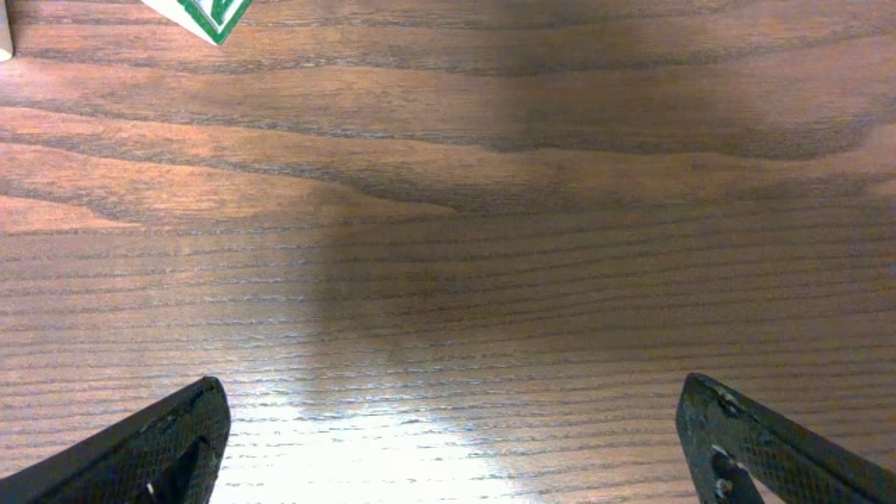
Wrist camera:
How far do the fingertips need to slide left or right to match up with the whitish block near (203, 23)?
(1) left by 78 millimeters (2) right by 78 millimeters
(1) left by 78 millimeters
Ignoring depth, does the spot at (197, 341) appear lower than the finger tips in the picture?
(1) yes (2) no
(2) no
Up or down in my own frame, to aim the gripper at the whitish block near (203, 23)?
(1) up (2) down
(1) up
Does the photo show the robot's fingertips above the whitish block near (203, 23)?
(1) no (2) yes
(1) no
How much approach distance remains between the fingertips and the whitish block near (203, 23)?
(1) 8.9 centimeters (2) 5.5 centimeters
(1) 8.9 centimeters
